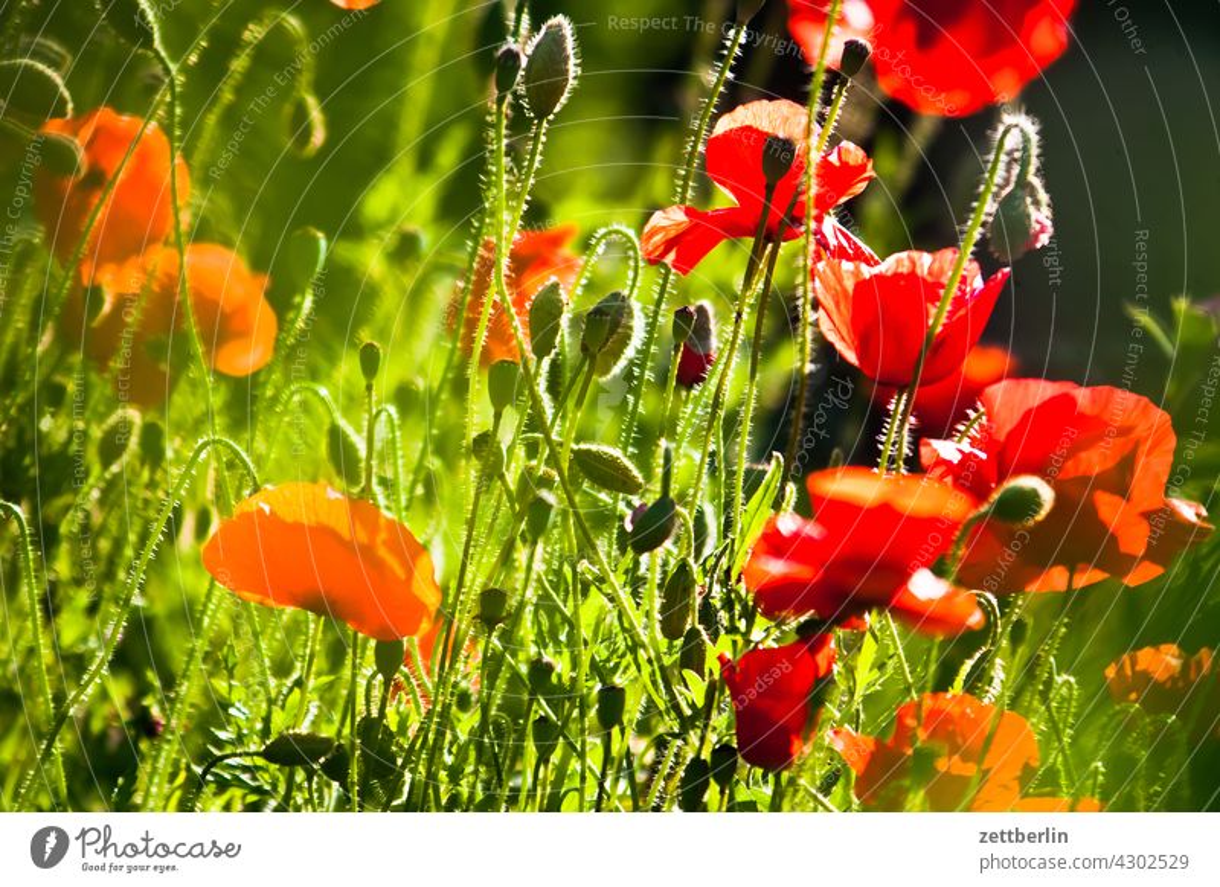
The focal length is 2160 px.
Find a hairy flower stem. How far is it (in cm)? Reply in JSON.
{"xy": [682, 198], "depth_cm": 47.8}
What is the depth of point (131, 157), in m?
0.48
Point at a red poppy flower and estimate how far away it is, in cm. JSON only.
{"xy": [1081, 477], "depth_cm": 49.4}
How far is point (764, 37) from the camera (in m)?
0.53
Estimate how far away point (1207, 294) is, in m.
0.56
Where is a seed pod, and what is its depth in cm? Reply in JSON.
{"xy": [551, 67], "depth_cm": 42.8}
